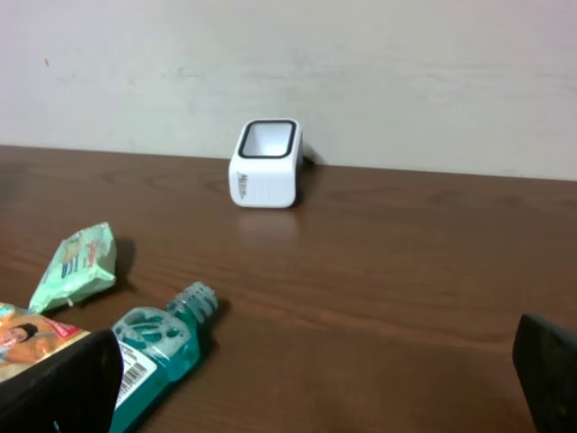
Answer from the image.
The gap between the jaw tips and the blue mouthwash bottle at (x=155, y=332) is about 0.224 m.
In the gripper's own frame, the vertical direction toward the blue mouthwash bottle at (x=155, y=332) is down.
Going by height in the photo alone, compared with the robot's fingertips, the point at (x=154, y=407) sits lower.
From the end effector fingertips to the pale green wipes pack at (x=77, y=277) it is 0.345 m.
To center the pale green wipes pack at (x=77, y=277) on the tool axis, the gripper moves 0.218 m left and 0.133 m down.
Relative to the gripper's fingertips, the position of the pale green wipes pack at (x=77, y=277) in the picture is higher.
